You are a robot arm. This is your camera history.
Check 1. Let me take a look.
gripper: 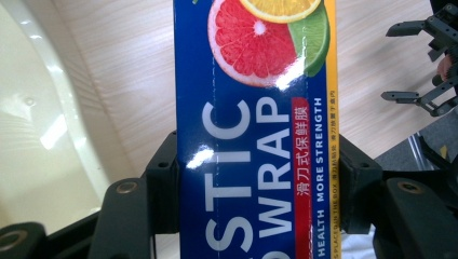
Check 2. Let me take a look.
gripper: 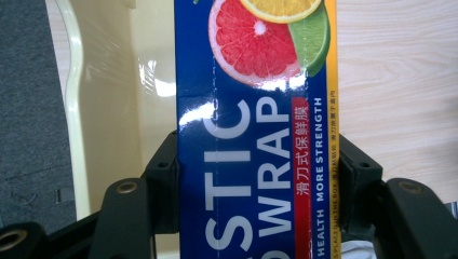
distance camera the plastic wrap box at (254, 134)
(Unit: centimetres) 7.8 centimeters
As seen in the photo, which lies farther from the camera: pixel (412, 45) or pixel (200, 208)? Pixel (412, 45)
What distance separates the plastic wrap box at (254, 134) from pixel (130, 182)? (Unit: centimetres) 4.1 centimeters
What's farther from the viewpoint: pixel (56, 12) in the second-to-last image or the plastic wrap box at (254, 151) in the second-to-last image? Pixel (56, 12) in the second-to-last image
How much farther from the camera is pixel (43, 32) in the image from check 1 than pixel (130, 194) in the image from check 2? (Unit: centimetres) 8.5 centimeters
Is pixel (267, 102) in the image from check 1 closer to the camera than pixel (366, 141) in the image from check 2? Yes
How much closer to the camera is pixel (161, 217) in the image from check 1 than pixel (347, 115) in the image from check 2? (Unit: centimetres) 30.0 centimeters
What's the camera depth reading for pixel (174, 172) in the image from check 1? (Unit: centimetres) 7.5 centimeters
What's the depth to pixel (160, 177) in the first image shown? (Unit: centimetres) 7.2 centimeters
